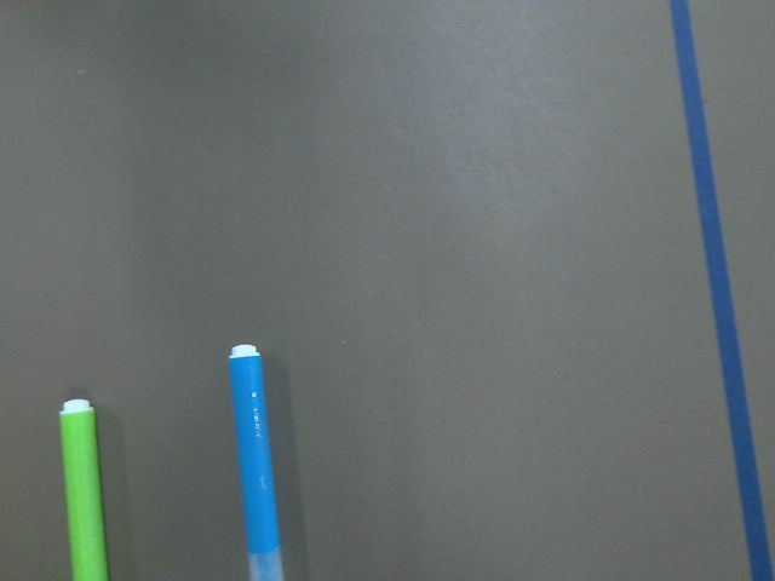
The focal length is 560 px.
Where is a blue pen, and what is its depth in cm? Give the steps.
Position in the image: (264, 563)
Endpoints: (240, 464), (270, 461)
Size in the image = √((270 − 240)² + (464 − 461)²) = 30 px
True size ≈ 1.4 cm
Distance from the camera = focal length × true size / size in the image = 560 × 1.4 / 30 = 26.1 cm
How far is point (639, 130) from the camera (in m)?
0.298
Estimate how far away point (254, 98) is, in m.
0.309
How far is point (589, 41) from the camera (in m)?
0.306
